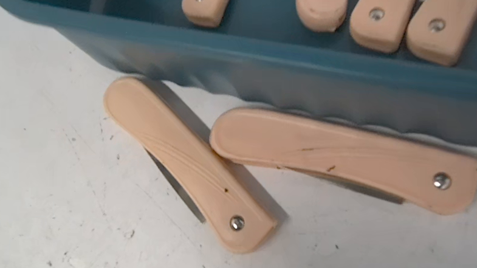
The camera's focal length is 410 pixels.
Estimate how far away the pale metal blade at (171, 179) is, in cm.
19.1
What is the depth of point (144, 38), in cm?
12.9
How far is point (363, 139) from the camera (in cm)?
15.5
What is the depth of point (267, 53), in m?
0.115
